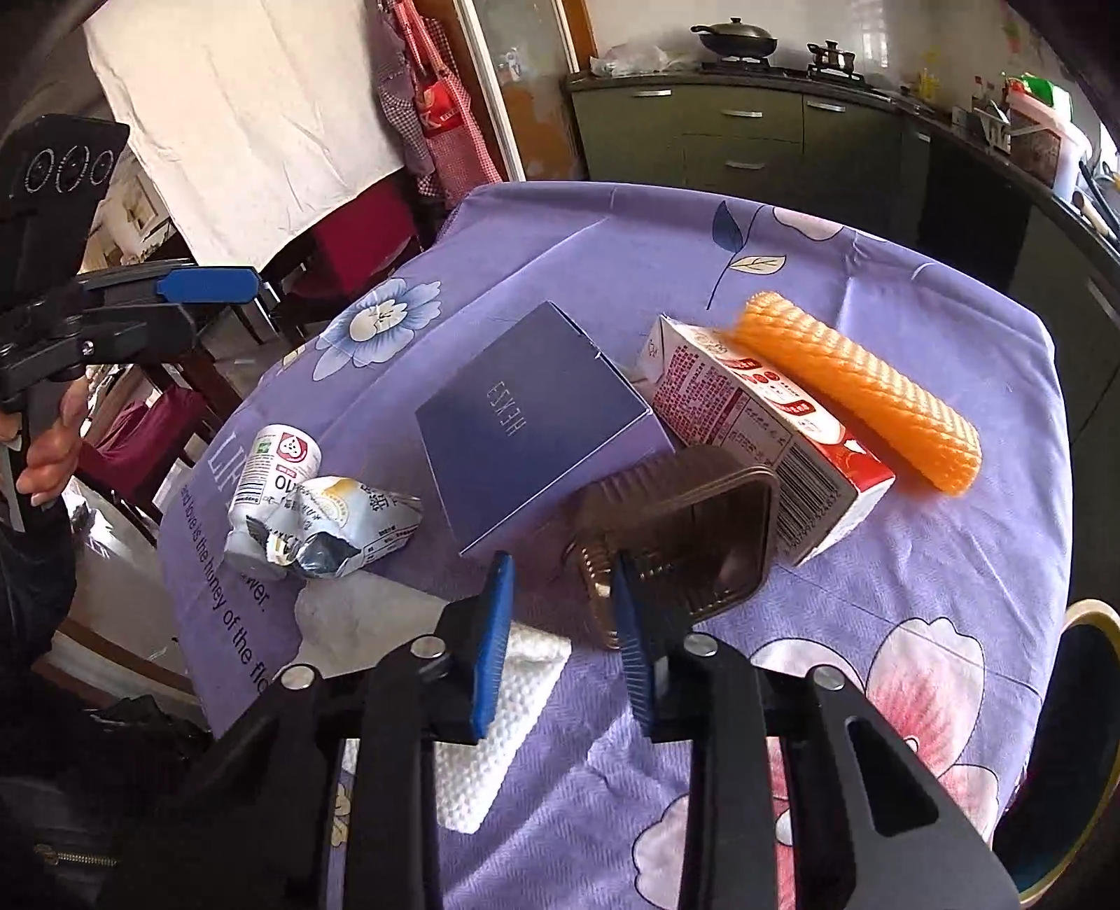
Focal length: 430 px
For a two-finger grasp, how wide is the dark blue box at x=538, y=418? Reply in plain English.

To fit around the dark blue box at x=538, y=418, the fingers should spread 2.9 inches.

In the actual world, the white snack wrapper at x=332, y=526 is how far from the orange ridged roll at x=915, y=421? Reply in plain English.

The actual distance between the white snack wrapper at x=332, y=526 and the orange ridged roll at x=915, y=421 is close to 10.1 inches.

